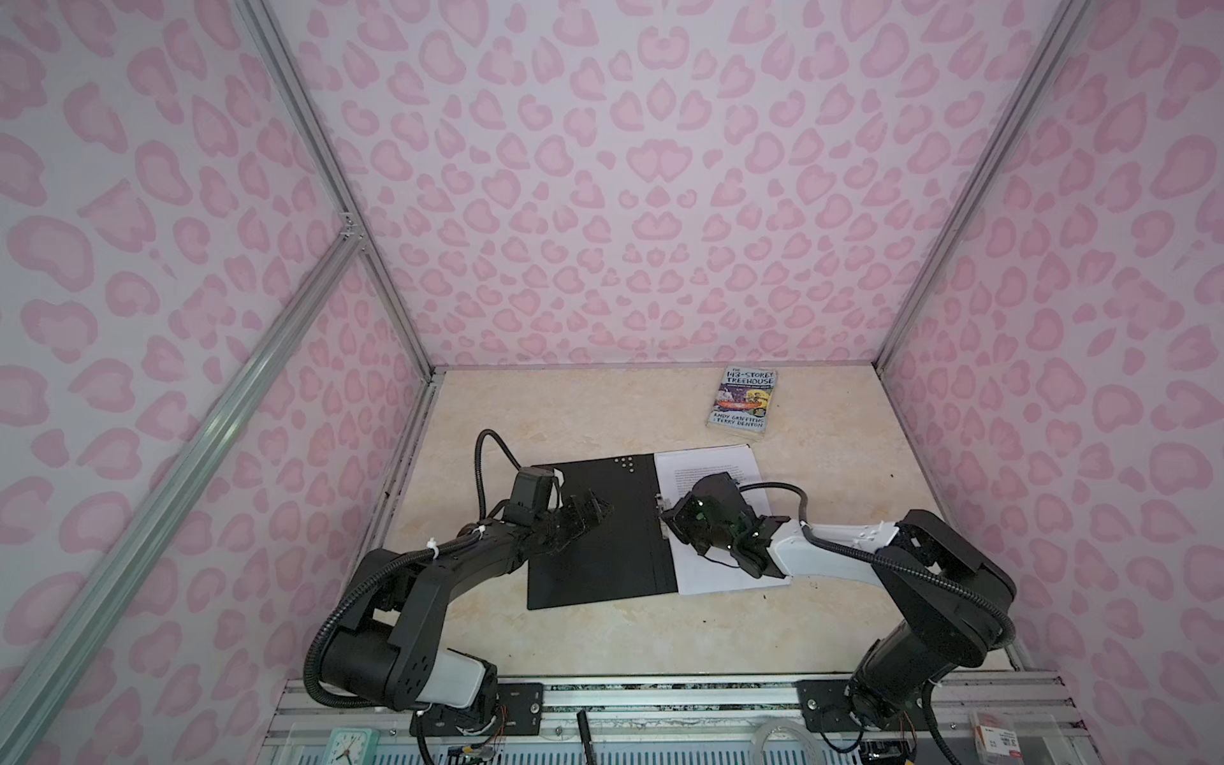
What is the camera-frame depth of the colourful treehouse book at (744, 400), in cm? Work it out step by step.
Edge pixels: (714, 393), (773, 407)
Physical size ≈ 13.9 cm
Apparent size = √((773 − 714)² + (407 − 393)²) = 61 px
Focal length ≈ 480 px
Distance = focal length × physical size / apparent size = 480 × 13.9 / 61 = 109.4 cm
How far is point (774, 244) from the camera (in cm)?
101.9
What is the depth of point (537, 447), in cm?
108.0
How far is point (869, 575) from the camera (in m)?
0.528
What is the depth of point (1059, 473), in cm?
77.7
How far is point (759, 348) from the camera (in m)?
1.243
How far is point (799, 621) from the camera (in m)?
0.835
